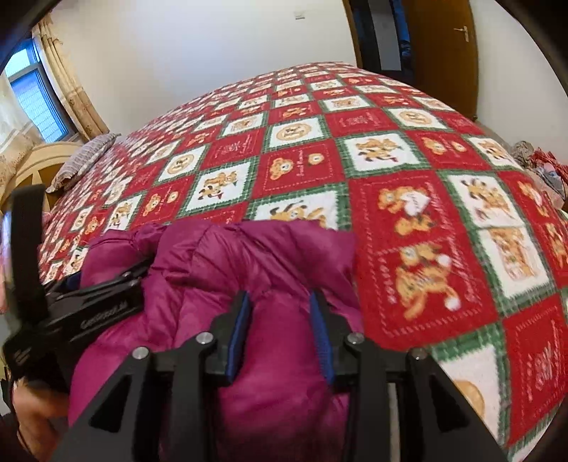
Operator: Looking at this photo, is point 322,274 farther from the camera than point 186,235? True or false?
Robot: false
Operator: Looking at this photo, is point 396,290 farther from the camera than point 161,105? True or false?
Robot: false
Operator: Looking at this photo, is point 213,168 farther from the camera than point 411,277? True or false?
Robot: true
Operator: Range to point 434,197 in centimeters?
Robot: 14.8
Operator: Estimate the true distance between point 186,235 and point 213,168. [centimeters]
Robot: 17.1
